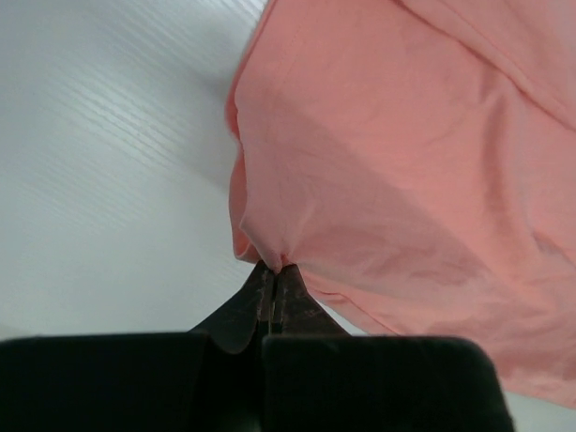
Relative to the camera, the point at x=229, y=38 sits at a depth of 205 mm.
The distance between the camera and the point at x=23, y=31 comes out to 191 mm.
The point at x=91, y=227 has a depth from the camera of 242 mm.
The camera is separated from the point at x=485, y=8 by 205 mm.
